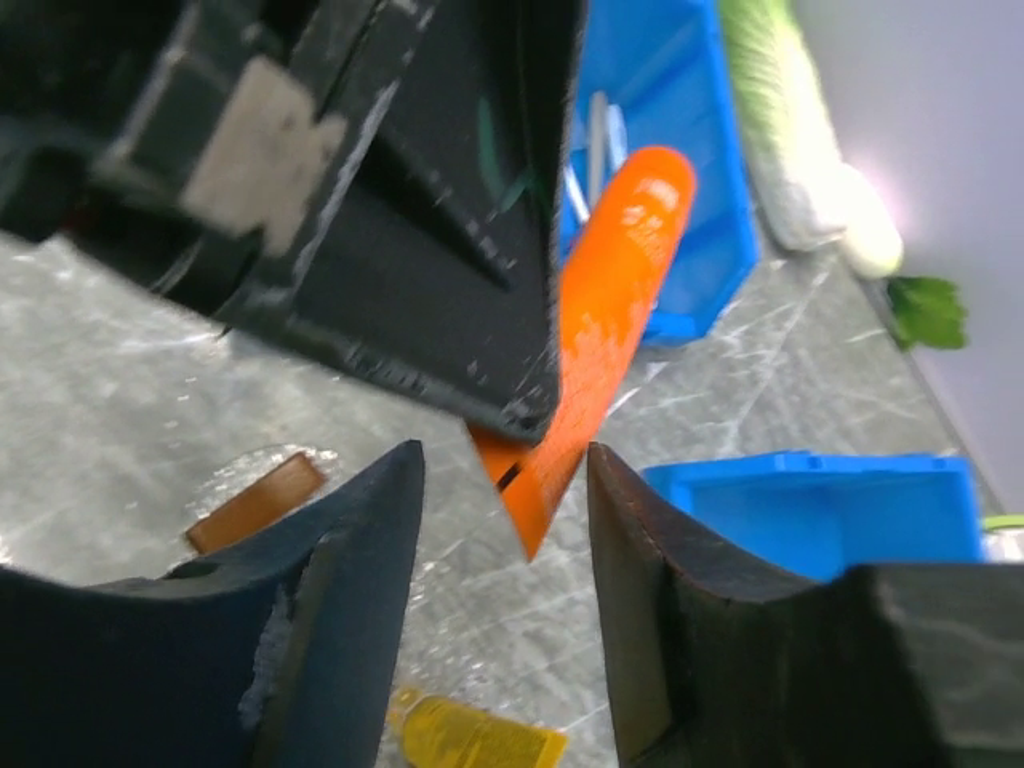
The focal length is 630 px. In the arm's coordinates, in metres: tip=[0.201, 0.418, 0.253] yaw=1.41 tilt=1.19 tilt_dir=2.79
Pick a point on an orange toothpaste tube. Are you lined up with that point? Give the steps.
Orange toothpaste tube: at (613, 276)
Going straight down, the gripper lands at: (501, 458)
Offset right in the image ≈ 0.022 m
Offset up in the image ≈ 0.044 m
Image right, in the arm's axes = (cos(yaw), sin(yaw)) = (cos(1.41), sin(1.41)) = (0.160, 0.987)
Image up, in the arm's axes = (-sin(yaw), cos(yaw)) = (-0.987, 0.160)
Move = offset right × image right + offset up × image up = 0.022 × (0.160, 0.987) + 0.044 × (-0.987, 0.160) = (-0.040, 0.029) m
Goal = tip + move = (0.201, 0.418) + (-0.040, 0.029) = (0.161, 0.447) m
Distance to move = √((-0.040)² + 0.029²) = 0.049 m
Lined up (within 0.02 m)? 0.049 ≥ 0.02, so no
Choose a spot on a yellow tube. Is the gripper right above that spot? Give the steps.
Yellow tube: at (442, 735)
Going straight down, the gripper lands at: (501, 458)
Offset right in the image ≈ 0.036 m (measured in the arm's xy plane; from this camera angle, the point appears left of the landing spot)
Offset up in the image ≈ -0.096 m
Image right, in the arm's axes = (cos(yaw), sin(yaw)) = (cos(1.41), sin(1.41)) = (0.160, 0.987)
Image up, in the arm's axes = (-sin(yaw), cos(yaw)) = (-0.987, 0.160)
Move = offset right × image right + offset up × image up = 0.036 × (0.160, 0.987) + (-0.096) × (-0.987, 0.160) = (0.101, 0.020) m
Goal = tip + move = (0.201, 0.418) + (0.101, 0.020) = (0.302, 0.438) m
Distance to move = √(0.101² + 0.020²) = 0.103 m
Lined up (within 0.02 m)? 0.103 ≥ 0.02, so no
